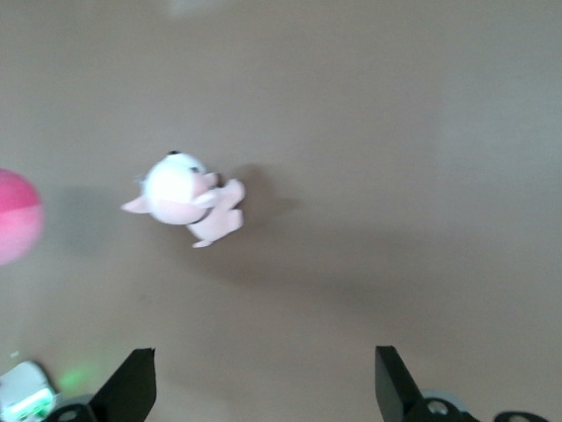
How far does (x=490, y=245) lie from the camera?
0.541 m

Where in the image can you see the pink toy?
(3, 216)

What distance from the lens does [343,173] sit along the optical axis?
625 mm

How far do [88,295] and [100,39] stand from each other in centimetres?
58.6

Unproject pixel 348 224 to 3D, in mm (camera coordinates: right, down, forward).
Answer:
(111, 23, 629)

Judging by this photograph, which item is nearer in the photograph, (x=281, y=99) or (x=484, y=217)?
(x=484, y=217)

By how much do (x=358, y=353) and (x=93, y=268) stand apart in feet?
2.095

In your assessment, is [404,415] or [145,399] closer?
[404,415]

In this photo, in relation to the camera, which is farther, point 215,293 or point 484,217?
point 215,293

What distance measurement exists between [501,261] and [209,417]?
0.641m

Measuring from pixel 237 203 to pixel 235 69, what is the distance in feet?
0.792

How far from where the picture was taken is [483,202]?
0.540m

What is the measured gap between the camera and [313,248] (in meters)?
0.660

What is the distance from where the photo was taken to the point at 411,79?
56.7 cm

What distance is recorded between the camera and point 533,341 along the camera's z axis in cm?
52.7

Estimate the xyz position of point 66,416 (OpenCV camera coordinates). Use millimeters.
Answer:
(-58, 56, 104)

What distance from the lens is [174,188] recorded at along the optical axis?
0.577m

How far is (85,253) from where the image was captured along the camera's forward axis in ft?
2.993
